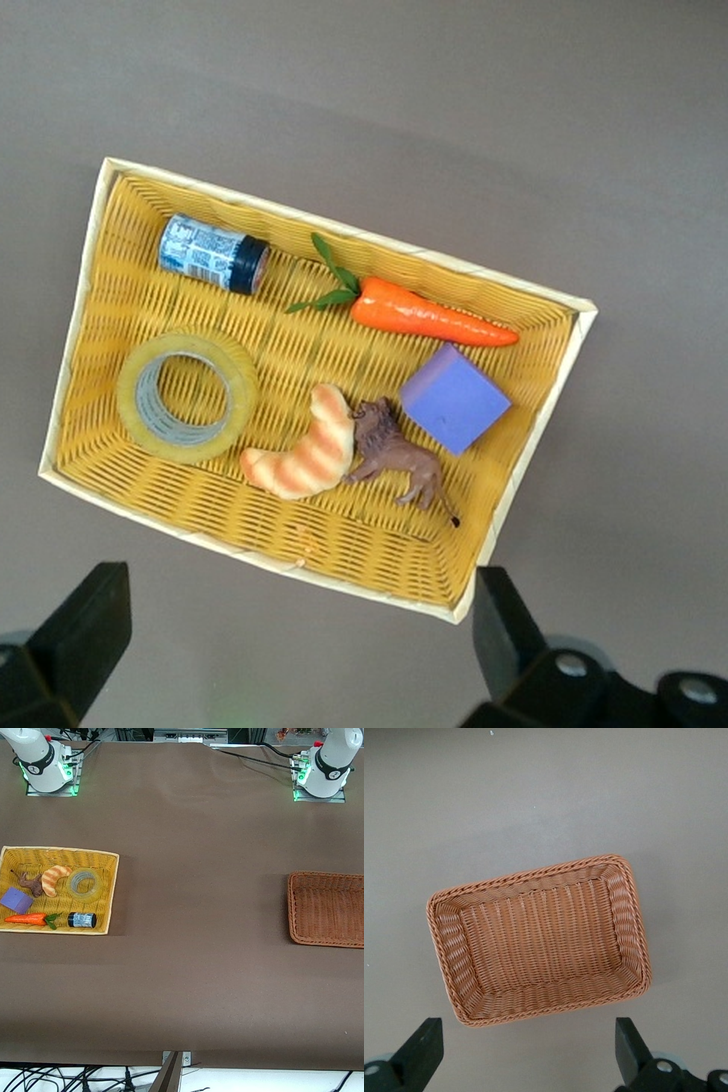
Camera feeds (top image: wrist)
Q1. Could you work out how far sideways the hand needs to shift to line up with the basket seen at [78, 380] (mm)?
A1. Roughly 213 millimetres to the left for the basket seen at [78, 380].

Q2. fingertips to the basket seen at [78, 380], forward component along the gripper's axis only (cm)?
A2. Close to 33.7 centimetres.

